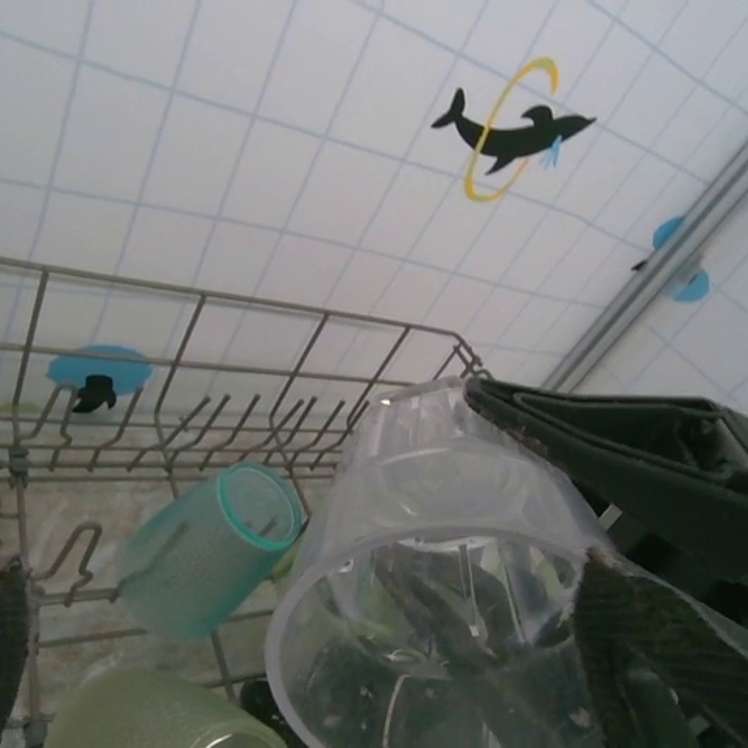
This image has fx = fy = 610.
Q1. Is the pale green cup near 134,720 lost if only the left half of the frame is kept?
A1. No.

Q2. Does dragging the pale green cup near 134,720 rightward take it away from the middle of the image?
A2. No.

